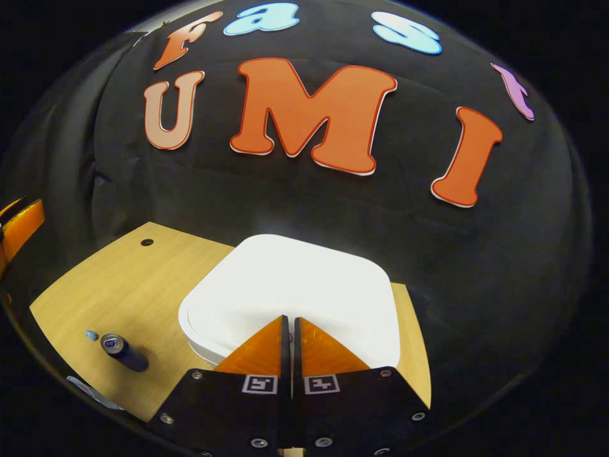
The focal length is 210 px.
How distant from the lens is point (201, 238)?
68.3cm

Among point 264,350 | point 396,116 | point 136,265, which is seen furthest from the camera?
point 136,265

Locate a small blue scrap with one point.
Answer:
[91,335]

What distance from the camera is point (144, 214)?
0.72 meters

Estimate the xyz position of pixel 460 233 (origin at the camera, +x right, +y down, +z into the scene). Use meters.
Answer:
(0.459, 0.013, 0.461)

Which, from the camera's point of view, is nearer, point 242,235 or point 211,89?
point 211,89

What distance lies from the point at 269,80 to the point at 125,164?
710 millimetres

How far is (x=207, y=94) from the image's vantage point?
1.256 ft

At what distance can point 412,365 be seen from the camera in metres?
0.33

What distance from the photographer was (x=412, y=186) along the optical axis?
437 millimetres

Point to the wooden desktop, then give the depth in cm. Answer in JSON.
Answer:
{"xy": [134, 292], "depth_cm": 36.9}

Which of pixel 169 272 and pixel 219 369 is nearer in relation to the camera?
pixel 219 369

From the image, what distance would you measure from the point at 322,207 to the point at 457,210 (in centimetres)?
38.2

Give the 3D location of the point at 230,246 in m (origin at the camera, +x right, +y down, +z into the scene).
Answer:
(-0.256, 0.071, 0.669)

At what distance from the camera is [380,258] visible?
55.8 centimetres

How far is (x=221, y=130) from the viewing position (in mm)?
448

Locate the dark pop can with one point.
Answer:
(124,352)

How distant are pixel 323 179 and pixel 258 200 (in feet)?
0.62

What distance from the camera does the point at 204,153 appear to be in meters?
0.49

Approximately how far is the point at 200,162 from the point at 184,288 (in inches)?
16.12
